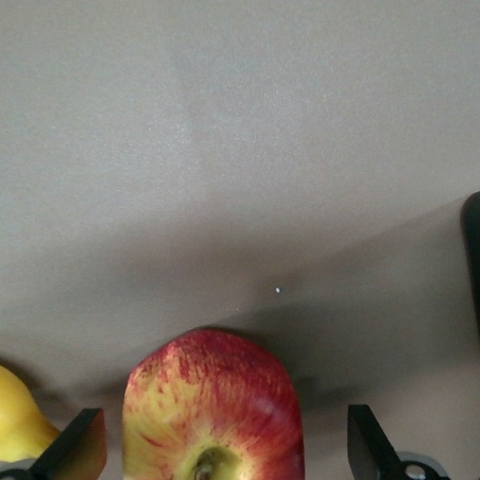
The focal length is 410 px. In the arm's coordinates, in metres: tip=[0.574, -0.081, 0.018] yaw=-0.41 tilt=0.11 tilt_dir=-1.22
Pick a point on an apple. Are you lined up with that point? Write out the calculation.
Apple: at (211, 425)
Going straight down, the gripper lands at: (229, 415)
Offset right in the image: about -0.005 m
Offset up in the image: about 0.015 m, after correcting for the viewing angle (in raw pixels, the point is below the landing spot)
Image right, in the arm's axes = (cos(yaw), sin(yaw)) = (cos(-0.41), sin(-0.41)) = (0.917, -0.399)
Image up, in the arm's axes = (-sin(yaw), cos(yaw)) = (0.399, 0.917)
Move = offset right * image right + offset up * image up = -0.005 * (0.917, -0.399) + 0.015 * (0.399, 0.917) = (0.001, 0.016) m
Goal = tip + move = (0.574, -0.081) + (0.001, 0.016) = (0.575, -0.065) m
Distance to move = sqrt(0.001^2 + 0.016^2) = 0.016 m
Lined up (within 0.02 m)? 0.016 < 0.02, so yes
